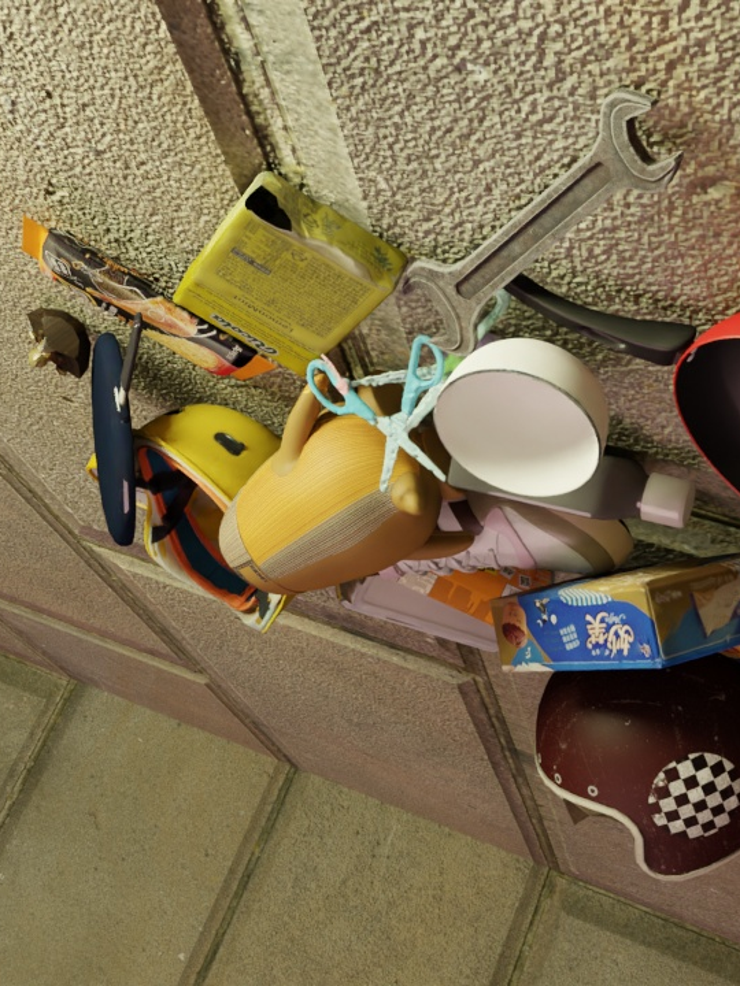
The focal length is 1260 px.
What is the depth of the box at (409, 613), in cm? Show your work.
Opposite edges: (340, 589), (496, 638)
True size ~ 17.4 cm
Apparent size = sqrt((496 - 340)**2 + (638 - 589)**2) = 164 px
Distance from the camera = focal length * true size / apparent size = 1260 * 17.4 / 164 = 133.7 cm
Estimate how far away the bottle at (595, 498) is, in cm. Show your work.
Opposite edges: (449, 469), (694, 495)
True size ~ 18.7 cm
Apparent size = sqrt((694 - 449)**2 + (495 - 469)**2) = 246 px
Distance from the camera = focal length * true size / apparent size = 1260 * 18.7 / 246 = 95.8 cm
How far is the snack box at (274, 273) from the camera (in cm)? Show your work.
Opposite edges: (215, 230), (363, 320)
True size ~ 12.4 cm
Apparent size = sqrt((363 - 215)**2 + (320 - 230)**2) = 173 px
Distance from the camera = focal length * true size / apparent size = 1260 * 12.4 / 173 = 90.3 cm
